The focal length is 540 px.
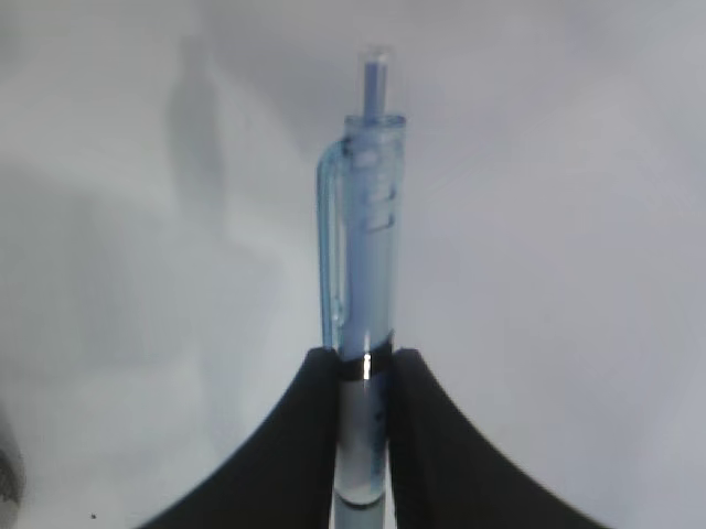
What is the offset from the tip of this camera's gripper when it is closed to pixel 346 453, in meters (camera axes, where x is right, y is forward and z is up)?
(-0.004, -0.008, -0.011)

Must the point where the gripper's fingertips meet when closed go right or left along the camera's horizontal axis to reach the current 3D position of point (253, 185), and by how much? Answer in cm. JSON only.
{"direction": "left", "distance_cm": 3.4}

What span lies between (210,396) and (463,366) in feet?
0.301

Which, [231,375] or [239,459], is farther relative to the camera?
[231,375]

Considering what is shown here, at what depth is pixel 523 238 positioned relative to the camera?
18.6 cm

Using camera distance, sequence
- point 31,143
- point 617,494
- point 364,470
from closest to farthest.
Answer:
point 364,470, point 31,143, point 617,494

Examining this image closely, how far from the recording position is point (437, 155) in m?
0.173

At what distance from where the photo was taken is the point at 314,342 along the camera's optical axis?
18.9 cm

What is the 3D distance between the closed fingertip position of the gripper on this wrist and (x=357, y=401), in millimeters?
13

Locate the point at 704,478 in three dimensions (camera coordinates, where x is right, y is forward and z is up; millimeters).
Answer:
(147, 229, -98)

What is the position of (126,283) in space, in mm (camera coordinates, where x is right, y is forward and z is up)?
(-74, 176, -12)

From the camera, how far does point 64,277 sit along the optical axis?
17.3 centimetres

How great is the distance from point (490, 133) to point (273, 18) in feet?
0.244

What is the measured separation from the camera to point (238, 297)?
0.182m

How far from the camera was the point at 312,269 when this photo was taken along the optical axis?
18.1 centimetres

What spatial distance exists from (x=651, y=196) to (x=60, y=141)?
18.9 cm

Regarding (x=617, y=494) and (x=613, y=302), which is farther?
(x=617, y=494)

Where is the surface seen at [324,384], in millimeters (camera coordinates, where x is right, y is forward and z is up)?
(-5, 100, -25)

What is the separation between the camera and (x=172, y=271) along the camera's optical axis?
17.6 cm

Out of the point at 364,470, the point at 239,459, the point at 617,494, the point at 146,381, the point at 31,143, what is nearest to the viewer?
the point at 239,459

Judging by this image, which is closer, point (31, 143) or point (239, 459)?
point (239, 459)

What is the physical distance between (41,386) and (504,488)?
6.69 inches

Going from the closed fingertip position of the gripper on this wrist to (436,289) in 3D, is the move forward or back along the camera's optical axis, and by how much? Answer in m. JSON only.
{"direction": "forward", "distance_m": 0.068}

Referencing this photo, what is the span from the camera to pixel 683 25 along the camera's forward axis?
168mm

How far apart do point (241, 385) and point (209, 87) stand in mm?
101

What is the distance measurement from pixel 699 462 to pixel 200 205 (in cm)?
22.4

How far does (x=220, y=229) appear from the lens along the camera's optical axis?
0.174 meters
